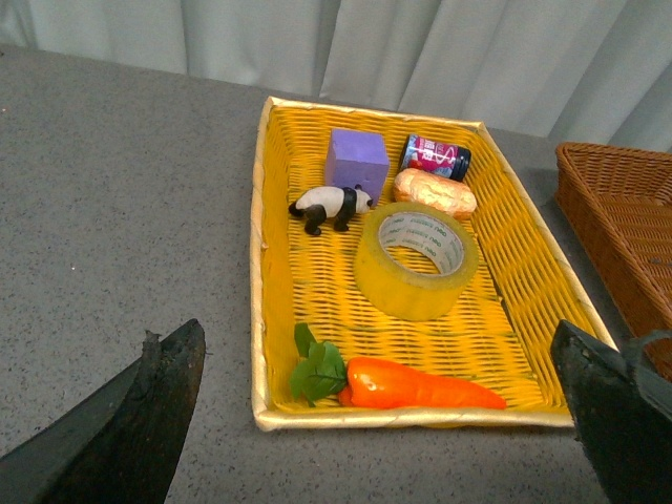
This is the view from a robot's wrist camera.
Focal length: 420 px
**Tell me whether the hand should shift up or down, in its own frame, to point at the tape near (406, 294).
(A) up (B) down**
B

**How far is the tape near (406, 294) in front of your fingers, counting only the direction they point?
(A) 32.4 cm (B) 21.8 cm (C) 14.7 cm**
B

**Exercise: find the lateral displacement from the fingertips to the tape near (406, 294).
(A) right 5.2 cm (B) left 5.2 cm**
A

